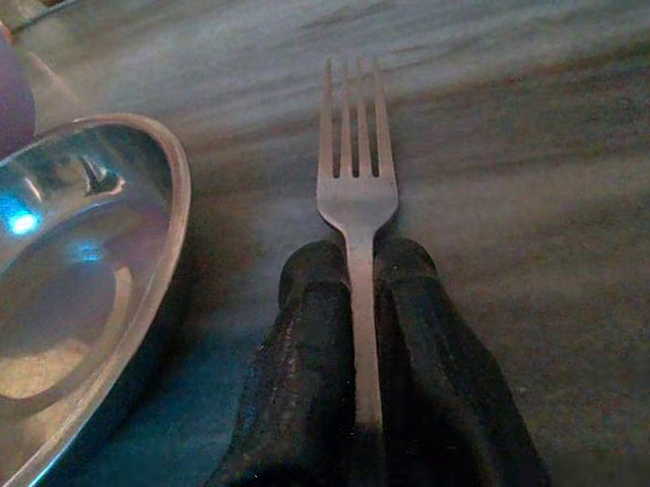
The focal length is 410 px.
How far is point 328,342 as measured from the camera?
6.5 cm

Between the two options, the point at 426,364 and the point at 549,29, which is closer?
the point at 426,364

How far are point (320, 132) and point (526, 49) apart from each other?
0.073 meters

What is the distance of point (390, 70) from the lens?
14.8 cm

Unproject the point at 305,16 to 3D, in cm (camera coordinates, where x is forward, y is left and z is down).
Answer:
(20.2, 0.8, -10.9)

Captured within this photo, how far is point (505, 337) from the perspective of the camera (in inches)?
3.20

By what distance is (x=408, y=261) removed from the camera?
0.091 metres

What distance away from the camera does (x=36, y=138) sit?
0.156 meters

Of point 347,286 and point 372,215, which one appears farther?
point 372,215

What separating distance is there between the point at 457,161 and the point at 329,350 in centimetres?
7.4

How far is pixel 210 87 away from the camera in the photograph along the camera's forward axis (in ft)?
0.636

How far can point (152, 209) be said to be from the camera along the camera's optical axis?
142 mm

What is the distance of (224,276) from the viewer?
0.383ft

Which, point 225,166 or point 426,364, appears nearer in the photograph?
point 426,364

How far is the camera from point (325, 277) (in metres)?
0.081

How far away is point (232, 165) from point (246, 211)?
0.087ft

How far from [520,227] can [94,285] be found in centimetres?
13.0

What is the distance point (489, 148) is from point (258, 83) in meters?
0.107

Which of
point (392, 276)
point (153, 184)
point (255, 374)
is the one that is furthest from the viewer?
point (153, 184)

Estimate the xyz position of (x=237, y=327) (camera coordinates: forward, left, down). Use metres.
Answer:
(0.103, 0.022, 0.023)

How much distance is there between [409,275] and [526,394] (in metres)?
0.030

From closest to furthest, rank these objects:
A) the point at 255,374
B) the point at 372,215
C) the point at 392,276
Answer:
the point at 255,374, the point at 392,276, the point at 372,215

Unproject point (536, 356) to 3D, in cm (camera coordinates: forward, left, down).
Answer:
(7.9, -4.2, 2.3)
